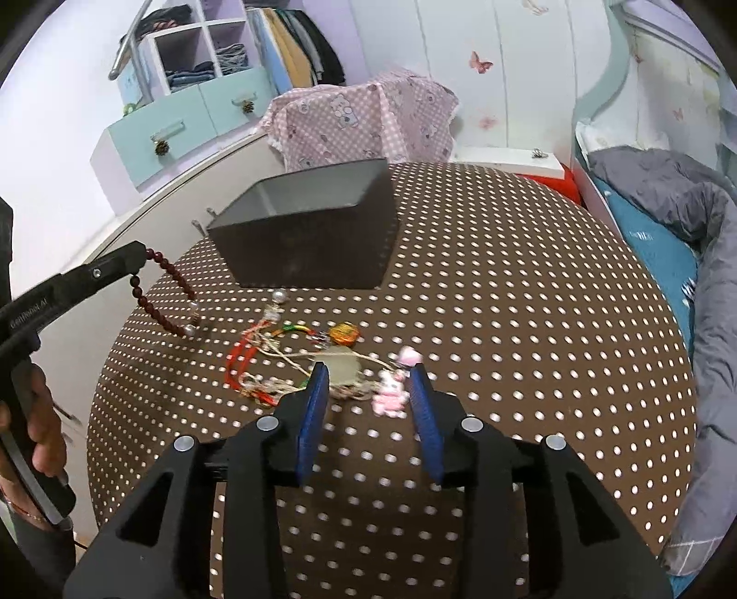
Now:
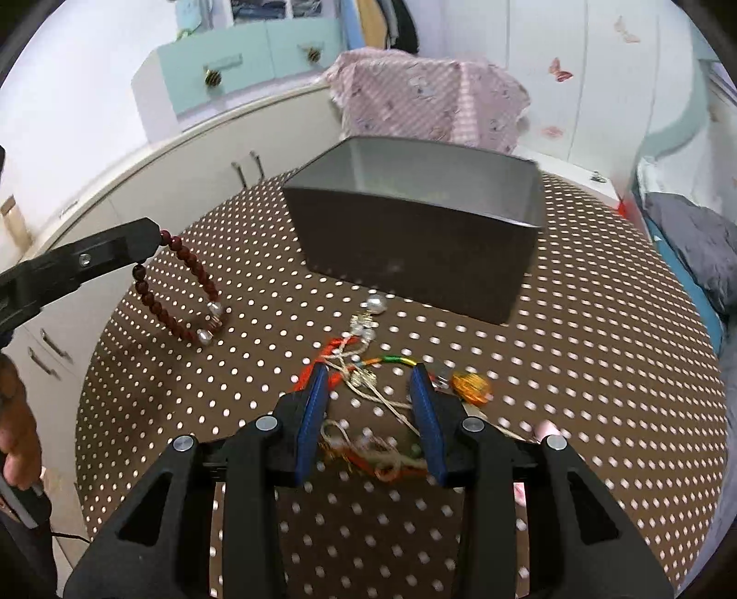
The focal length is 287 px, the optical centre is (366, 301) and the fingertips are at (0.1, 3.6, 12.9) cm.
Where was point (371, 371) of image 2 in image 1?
[276, 340]
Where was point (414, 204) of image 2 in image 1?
[297, 215]
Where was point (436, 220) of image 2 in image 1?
[312, 222]
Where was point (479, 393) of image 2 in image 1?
[346, 336]
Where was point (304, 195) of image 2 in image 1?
[224, 232]
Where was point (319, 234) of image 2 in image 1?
[242, 258]
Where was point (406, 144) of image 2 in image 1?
[310, 172]
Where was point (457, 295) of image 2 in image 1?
[338, 276]
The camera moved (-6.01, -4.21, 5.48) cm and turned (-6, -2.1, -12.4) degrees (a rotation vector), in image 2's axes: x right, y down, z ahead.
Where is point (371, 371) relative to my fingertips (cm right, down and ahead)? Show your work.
Same point in image 1: (276, 340)
Lens distortion: small
Corrected for the turn = (276, 340) rotated by (6, 2.1, 12.4) degrees = (285, 291)
Disparity in x = 285 − 371 = -86 px
Pixels from centre = 285 − 366 = -81 px
Depth = (focal length × move right − pixels from centre × move ahead) / disparity = (287 × (-6.01) − (-81) × 5.48) / (-86) = (-1724.87 − (-443.88)) / (-86) = -1280.99 / (-86) = 14.9 cm
Right of the camera = (x − centre x) × depth / focal length = (371 − 366) × 14.9 / 287 = 0.3 cm
Down from the camera = (y − centre y) × depth / focal length = (371 − 301) × 14.9 / 287 = 3.6 cm
Offset = (right, down, depth) − fingertips = (0.3, 3.6, 14.9) − (0.1, 3.6, 12.9) = (0.2, 0.0, 2.0) cm
Between the fingers? no
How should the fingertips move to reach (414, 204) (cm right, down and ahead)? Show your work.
Same point in image 1: (297, 215)
Lens distortion: too large to triangulate
Depth ≈ 12.2 cm
Right of the camera ≈ 2.2 cm
Down from the camera ≈ -4.3 cm
Offset = (right, down, depth) − fingertips = (2.2, -4.3, 12.2) − (0.1, 3.6, 12.9) = (2.1, -7.9, -0.7) cm
Between the fingers? no
